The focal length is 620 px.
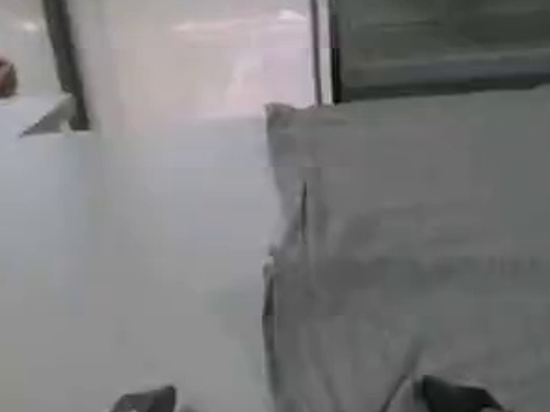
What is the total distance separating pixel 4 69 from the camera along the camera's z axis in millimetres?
1449

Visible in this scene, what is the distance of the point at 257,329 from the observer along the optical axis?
0.880 feet

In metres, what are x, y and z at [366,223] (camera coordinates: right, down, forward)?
(0.053, 0.011, 0.357)

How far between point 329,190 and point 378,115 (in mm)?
180

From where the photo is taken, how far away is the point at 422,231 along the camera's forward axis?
344 mm

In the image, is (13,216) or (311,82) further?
(311,82)

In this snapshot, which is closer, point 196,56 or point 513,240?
point 513,240

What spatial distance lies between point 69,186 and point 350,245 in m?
0.243

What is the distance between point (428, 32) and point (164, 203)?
42.55 inches

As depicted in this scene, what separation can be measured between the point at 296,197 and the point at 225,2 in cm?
140.5

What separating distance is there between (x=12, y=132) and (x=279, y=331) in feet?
1.606

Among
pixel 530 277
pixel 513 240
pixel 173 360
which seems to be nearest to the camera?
pixel 173 360

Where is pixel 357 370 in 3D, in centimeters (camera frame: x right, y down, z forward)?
(3.2, 6.4, 23.5)

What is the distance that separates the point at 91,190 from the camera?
45.5 centimetres

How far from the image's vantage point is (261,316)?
278 mm

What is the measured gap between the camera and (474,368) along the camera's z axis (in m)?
0.230

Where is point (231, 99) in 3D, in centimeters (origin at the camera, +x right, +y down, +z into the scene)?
(-12.6, -30.3, 178.0)

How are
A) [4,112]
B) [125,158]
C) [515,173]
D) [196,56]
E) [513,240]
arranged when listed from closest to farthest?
[513,240] → [515,173] → [125,158] → [4,112] → [196,56]

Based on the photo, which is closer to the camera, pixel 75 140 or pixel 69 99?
pixel 75 140

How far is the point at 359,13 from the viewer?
1.472m

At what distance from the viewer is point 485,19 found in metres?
1.438

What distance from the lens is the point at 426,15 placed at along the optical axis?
147.4cm

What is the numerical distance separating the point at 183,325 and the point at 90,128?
166.2cm
